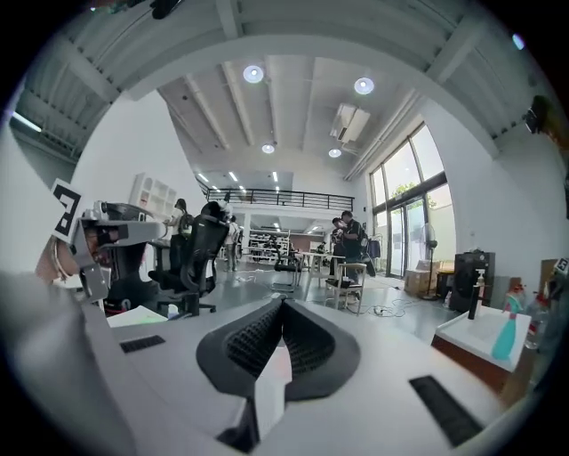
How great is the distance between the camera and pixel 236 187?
703.3cm

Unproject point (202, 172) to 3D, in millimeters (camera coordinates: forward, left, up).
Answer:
(6313, 4633, 3220)

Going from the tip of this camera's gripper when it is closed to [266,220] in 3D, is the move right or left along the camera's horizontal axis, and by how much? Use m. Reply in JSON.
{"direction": "left", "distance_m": 1.049}

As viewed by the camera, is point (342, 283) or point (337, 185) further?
point (337, 185)

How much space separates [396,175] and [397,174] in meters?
0.114

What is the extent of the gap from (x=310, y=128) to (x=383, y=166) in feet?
11.687

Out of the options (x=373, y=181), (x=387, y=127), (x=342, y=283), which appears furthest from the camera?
(x=373, y=181)

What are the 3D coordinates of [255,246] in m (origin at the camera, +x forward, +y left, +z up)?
(6.453, 1.517, -0.760)

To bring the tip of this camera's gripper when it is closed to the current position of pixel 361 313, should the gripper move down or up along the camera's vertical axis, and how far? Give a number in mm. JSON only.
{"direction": "down", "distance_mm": 1076}

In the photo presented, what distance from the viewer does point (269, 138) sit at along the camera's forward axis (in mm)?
6031

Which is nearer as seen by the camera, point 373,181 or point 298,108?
point 298,108

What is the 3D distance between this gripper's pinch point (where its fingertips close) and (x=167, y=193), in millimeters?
3583

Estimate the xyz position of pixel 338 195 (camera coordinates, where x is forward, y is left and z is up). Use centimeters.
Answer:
(659.9, -270.4, 184.3)

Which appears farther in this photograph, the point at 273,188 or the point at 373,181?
the point at 273,188

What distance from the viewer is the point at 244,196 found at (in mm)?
6769

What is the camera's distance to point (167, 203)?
2.384 m

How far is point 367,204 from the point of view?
5416 millimetres

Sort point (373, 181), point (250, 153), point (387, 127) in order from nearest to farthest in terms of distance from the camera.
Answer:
point (387, 127), point (373, 181), point (250, 153)

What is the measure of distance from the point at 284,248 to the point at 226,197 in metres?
4.114

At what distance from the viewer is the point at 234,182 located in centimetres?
694.4

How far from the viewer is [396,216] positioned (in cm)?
404.8

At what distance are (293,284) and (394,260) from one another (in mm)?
3845

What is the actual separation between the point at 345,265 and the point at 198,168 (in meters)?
8.254

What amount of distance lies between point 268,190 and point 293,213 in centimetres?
186.6

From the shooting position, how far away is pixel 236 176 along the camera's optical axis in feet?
22.539

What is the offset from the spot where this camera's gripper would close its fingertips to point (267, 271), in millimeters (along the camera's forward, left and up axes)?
(4368, 658, -1338)

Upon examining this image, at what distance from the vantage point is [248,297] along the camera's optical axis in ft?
6.359
